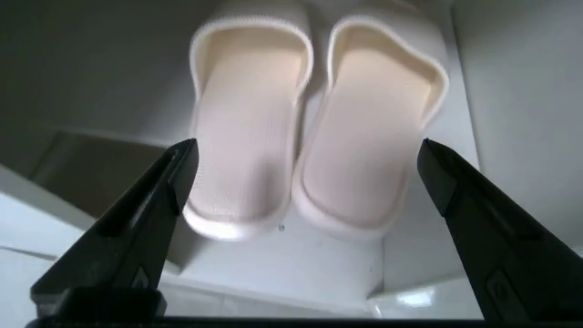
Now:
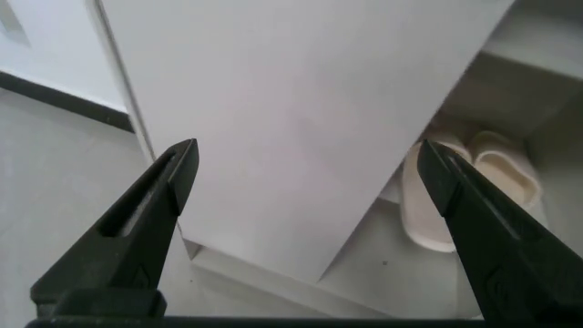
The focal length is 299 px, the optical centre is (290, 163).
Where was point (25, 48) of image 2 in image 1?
out of view
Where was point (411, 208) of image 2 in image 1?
[217, 152]
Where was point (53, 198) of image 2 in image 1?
out of view
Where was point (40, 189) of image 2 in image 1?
out of view
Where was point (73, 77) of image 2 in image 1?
out of view
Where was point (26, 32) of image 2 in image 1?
out of view
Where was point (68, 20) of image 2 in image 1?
out of view
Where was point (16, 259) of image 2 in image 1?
out of view
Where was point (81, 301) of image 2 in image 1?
on the gripper
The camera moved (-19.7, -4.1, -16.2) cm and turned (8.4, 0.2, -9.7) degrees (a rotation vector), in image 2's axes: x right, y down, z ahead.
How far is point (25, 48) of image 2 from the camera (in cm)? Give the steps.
In image 1: out of view, so can't triangulate
Estimated depth ~ 51.7 cm
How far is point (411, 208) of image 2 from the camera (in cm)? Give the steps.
In image 1: (217, 152)
Lens distortion: small
With the camera's turn undone = (217, 152) rotated by (-8.4, -0.2, 9.7) degrees = (215, 183)
Parallax in x = 215 - 411 = -196 px
Pixels from centre = 215 - 290 = -75 px
Depth = (focal length * move right - pixels from centre * move ahead) / parallax = (299 * (-19.7) - (-75) * (-16.2)) / (-196) = (-5890.3 - 1215) / (-196) = -7105.3 / (-196) = 36.3 cm
